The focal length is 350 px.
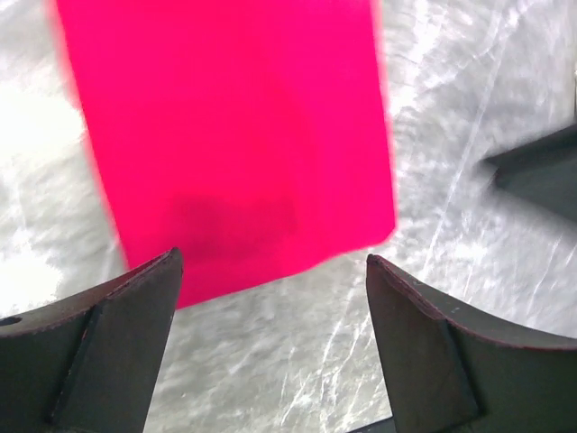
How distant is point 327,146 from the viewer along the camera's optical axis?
11.20 inches

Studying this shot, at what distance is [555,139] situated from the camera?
204 mm

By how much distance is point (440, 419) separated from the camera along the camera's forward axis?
7.9cm

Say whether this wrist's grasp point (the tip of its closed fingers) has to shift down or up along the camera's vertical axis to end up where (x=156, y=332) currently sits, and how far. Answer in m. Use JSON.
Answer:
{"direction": "down", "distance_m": 0.022}

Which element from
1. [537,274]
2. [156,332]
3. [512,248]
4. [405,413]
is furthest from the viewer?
[537,274]

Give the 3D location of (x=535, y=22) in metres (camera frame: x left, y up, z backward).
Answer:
(-0.284, 0.225, -0.400)

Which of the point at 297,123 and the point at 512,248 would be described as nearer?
the point at 297,123

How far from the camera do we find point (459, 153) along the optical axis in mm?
370

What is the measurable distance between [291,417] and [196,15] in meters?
0.33

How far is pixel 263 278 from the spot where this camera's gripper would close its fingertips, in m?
0.14

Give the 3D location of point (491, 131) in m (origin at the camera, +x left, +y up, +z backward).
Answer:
(-0.228, 0.098, -0.389)

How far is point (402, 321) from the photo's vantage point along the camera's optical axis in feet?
0.34

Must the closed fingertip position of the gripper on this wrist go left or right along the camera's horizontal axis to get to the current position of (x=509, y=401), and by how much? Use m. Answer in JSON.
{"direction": "right", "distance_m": 0.042}

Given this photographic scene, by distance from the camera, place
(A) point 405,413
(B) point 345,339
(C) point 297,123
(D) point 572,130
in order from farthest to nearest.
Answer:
(B) point 345,339, (C) point 297,123, (D) point 572,130, (A) point 405,413

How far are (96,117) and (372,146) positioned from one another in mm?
218

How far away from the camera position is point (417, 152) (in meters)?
0.34

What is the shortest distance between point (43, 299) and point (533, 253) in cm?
53.2

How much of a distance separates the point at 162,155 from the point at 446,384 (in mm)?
215

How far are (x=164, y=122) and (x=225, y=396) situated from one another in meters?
0.21

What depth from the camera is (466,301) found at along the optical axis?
0.41m

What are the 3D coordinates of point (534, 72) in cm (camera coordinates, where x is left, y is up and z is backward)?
(-29.1, 17.2, -41.1)

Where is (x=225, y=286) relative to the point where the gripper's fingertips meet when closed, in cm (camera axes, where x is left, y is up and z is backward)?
(4.1, -3.4, -11.9)

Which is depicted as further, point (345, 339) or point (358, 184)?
point (345, 339)

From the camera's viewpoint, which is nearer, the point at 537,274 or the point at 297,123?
the point at 297,123

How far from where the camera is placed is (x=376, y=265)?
135mm

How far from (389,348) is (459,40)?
0.35m

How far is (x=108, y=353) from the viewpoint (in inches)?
3.52
